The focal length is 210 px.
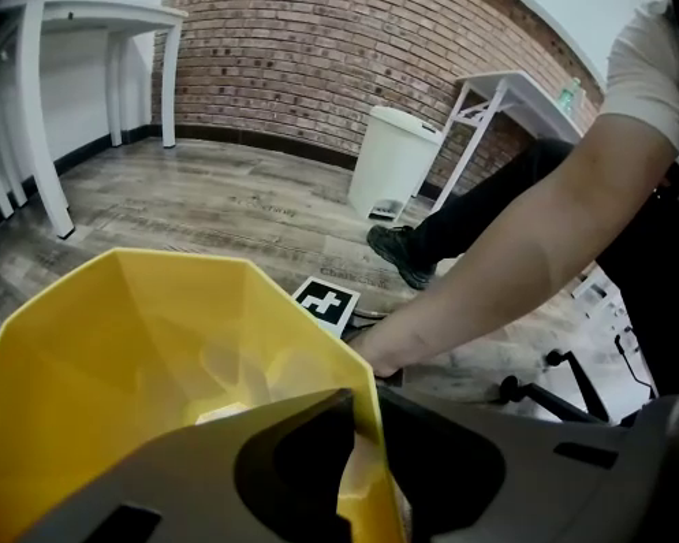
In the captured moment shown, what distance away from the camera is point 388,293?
1.808ft

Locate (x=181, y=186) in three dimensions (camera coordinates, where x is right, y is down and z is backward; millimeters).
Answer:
(-618, -335, -687)

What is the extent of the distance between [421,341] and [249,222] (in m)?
0.610

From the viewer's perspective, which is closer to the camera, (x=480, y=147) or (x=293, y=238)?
(x=293, y=238)

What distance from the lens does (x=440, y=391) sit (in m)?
0.368

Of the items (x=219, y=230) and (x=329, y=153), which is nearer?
(x=219, y=230)

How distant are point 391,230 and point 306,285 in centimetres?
50.2

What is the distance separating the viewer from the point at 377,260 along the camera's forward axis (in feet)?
2.123

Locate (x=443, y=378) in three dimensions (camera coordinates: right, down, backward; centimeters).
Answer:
(23.3, 24.1, -39.4)

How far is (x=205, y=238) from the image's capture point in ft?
1.722

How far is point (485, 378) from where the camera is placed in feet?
1.358

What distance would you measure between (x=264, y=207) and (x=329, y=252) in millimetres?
304

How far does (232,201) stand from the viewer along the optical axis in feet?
2.236

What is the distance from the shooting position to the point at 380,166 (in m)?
0.693

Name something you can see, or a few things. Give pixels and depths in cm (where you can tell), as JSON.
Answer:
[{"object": "yellow trash bin", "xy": [130, 356]}, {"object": "white pedal bin", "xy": [396, 164], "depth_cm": 66.1}]

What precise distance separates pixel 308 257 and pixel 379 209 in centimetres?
40.4

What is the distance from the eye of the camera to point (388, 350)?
190mm

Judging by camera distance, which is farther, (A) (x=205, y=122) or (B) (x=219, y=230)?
(A) (x=205, y=122)
